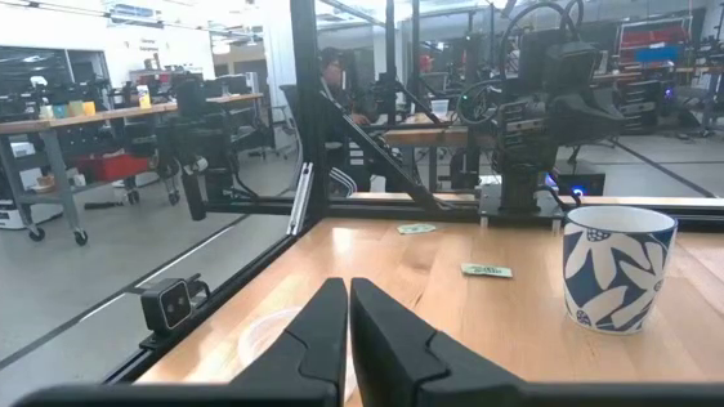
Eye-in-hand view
the blue-and-white mug len = 128 mm
measured depth of the blue-and-white mug = 357 mm
